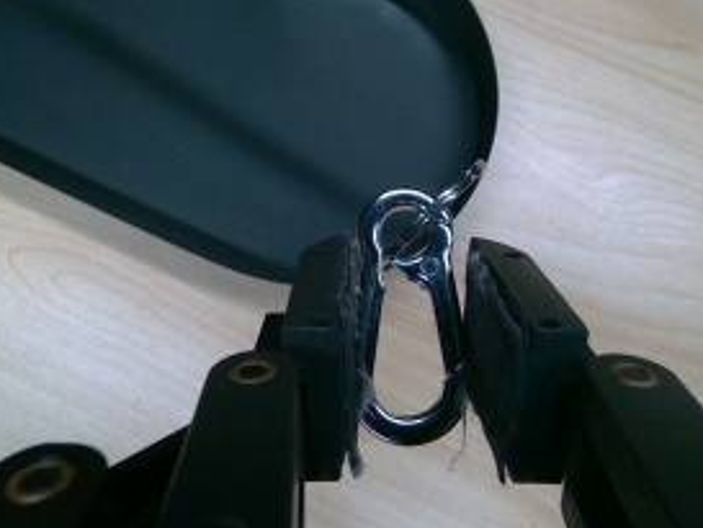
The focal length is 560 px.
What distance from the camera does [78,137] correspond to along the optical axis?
249 mm

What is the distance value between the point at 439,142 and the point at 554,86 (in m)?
0.062

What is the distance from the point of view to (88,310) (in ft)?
0.805

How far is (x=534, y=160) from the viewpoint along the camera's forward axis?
25.5 cm

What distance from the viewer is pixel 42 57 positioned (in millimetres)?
251

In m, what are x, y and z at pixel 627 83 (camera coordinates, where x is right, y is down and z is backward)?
(0.129, -0.085, -0.258)

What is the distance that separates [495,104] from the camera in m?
0.239

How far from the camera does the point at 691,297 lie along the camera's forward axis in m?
0.253

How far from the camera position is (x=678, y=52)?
0.260 metres

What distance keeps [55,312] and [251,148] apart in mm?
111

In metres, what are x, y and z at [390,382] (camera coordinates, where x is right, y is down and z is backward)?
(0.017, 0.052, -0.247)

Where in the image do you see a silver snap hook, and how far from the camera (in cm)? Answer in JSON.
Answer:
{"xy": [410, 330], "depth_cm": 24.8}

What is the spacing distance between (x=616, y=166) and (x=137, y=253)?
0.723 feet

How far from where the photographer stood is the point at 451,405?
0.102 m

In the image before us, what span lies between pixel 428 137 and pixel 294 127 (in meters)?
0.060
